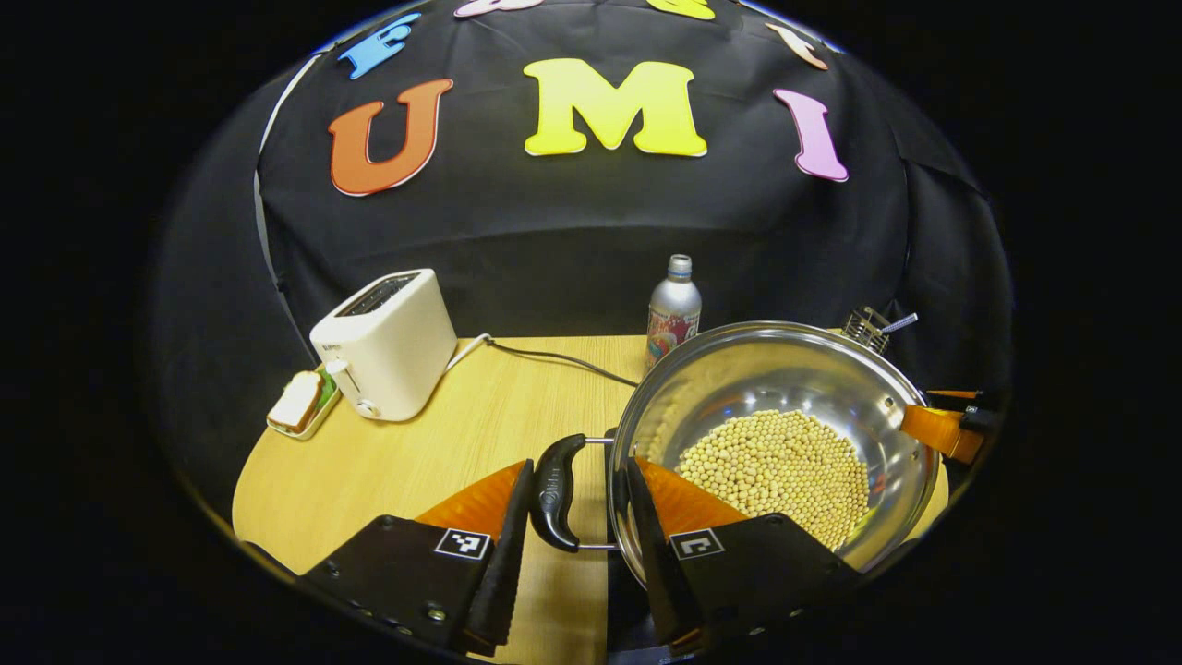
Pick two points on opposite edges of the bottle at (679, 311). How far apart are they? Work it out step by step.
Real size ≈ 5.7 cm
Opposite edges: (648, 310), (700, 313)
Size in pixels = √((700 - 648)² + (313 - 310)²) = 52 px
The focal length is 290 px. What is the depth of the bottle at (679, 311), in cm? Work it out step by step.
Depth = focal length × real size / size in pixels = 290 × 5.7 / 52 = 31.8 cm
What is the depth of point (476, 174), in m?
0.423
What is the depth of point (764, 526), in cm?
6.1
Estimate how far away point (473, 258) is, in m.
0.509
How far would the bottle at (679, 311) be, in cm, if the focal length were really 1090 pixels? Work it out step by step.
Depth = focal length × real size / size in pixels = 1090 × 5.7 / 52 = 119.5 cm
